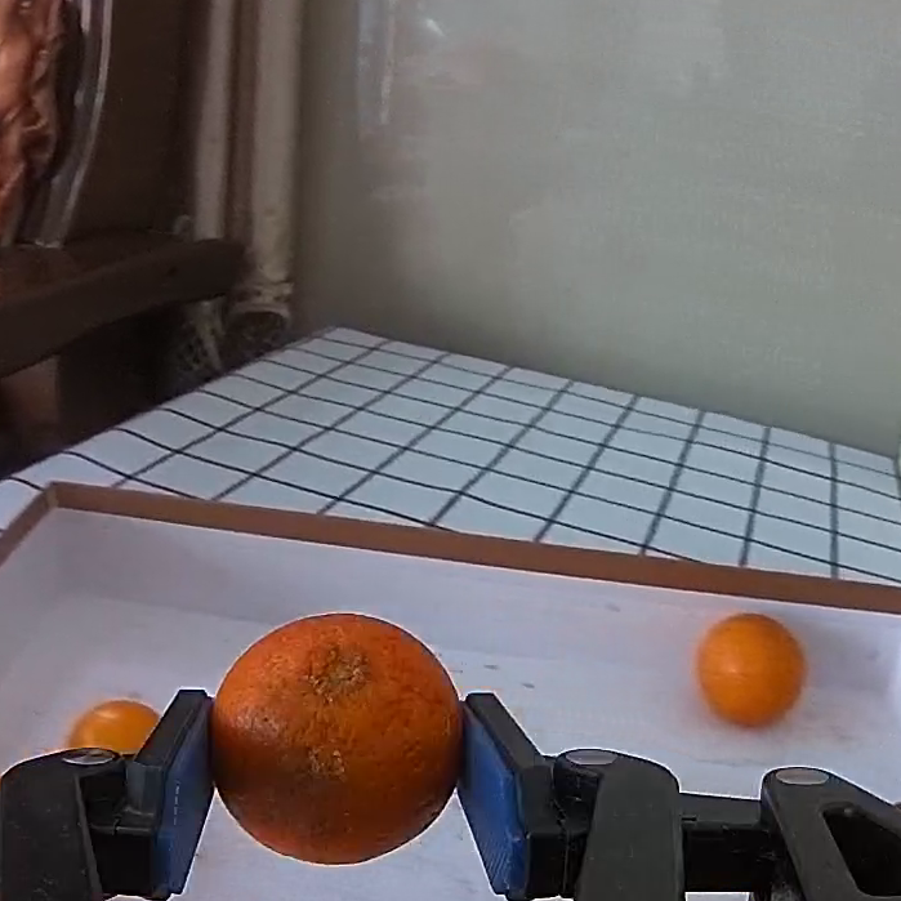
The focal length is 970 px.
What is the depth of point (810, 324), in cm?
62.0
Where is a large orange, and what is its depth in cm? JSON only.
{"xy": [335, 723], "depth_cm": 12.5}
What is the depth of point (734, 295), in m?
0.641
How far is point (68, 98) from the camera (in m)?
0.618
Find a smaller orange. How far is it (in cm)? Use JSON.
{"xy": [750, 660], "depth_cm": 30.3}
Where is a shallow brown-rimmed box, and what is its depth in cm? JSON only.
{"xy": [106, 590], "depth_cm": 35.0}
